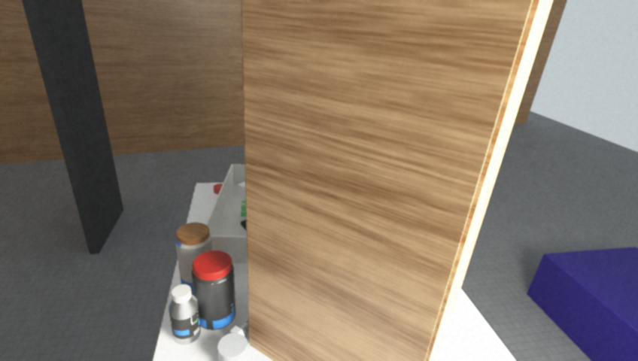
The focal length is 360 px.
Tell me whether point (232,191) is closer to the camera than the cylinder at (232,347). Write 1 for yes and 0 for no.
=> 0
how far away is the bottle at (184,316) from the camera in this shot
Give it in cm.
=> Around 60 centimetres.
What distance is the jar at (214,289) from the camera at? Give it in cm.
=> The camera is 61 centimetres from the jar at (214,289).
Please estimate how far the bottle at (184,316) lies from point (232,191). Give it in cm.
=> ~57 centimetres
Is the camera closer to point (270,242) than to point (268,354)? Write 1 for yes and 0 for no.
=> 1
